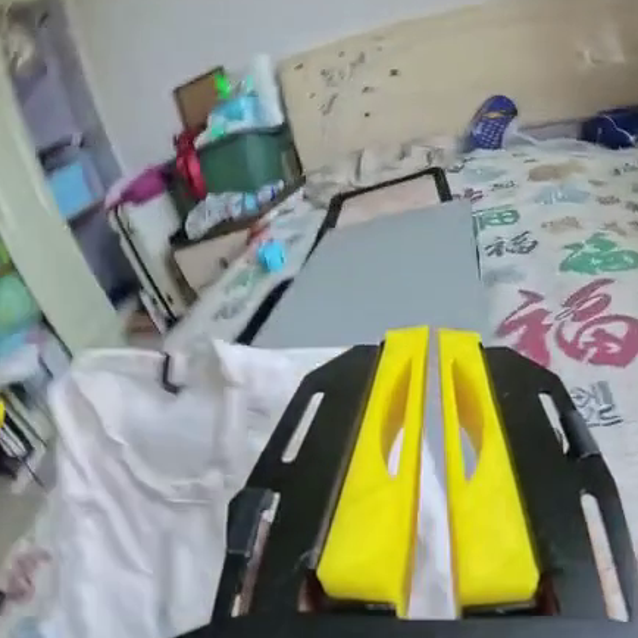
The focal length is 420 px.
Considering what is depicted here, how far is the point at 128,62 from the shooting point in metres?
3.131

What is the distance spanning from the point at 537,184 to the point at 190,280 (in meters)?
2.315

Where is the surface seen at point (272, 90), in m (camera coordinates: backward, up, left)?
(-2.896, 1.672, 0.415)

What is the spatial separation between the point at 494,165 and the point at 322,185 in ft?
3.303

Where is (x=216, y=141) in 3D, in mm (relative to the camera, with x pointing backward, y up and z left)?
(-2750, 1191, 739)

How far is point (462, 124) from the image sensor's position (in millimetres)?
2540

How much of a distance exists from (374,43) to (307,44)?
19.56 inches

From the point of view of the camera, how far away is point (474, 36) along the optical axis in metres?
2.282

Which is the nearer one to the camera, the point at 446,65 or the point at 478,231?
the point at 478,231

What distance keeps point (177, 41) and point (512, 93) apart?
2616 mm

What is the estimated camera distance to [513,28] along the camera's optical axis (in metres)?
2.161

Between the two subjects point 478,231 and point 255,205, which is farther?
point 255,205

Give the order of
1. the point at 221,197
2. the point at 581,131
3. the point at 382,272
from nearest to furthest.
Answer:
1. the point at 382,272
2. the point at 581,131
3. the point at 221,197

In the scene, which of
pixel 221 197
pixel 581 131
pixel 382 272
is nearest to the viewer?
pixel 382 272

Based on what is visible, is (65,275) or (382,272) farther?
(65,275)

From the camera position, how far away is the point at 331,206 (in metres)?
2.283

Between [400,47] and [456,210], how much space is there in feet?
5.497

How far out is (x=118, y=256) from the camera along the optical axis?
4.149 m

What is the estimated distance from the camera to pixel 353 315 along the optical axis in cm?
115.0

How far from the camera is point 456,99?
2496mm

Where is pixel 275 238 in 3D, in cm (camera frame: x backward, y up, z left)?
(-217.6, 41.1, 23.2)

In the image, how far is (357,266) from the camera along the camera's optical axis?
1438 millimetres

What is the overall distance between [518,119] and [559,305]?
214.9 cm
